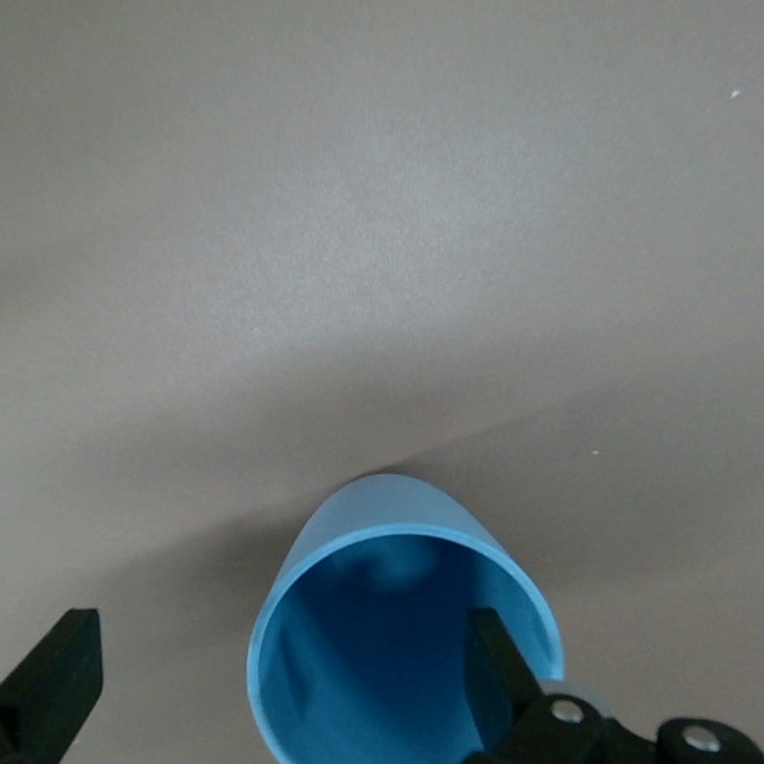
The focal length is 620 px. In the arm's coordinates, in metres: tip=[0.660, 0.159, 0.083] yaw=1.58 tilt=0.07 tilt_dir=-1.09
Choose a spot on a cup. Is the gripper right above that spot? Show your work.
Cup: at (355, 651)
Going straight down, the gripper lands at: (288, 606)
Error right in the picture ≈ 0.018 m
Error up in the picture ≈ -0.043 m
Picture right, in the arm's axes = (cos(yaw), sin(yaw)) = (cos(1.58), sin(1.58)) = (-0.009, 1.000)
Picture up, in the arm's axes = (-sin(yaw), cos(yaw)) = (-1.000, -0.009)
Move = error right * picture right + error up * picture up = 0.018 * (-0.009, 1.000) + (-0.043) * (-1.000, -0.009) = (0.043, 0.018) m
Target = tip + move = (0.660, 0.159) + (0.043, 0.018) = (0.703, 0.177) m
Distance to move = sqrt(0.043^2 + 0.018^2) = 0.047 m
Lined up (within 0.02 m)? 0.047 >= 0.02, so no
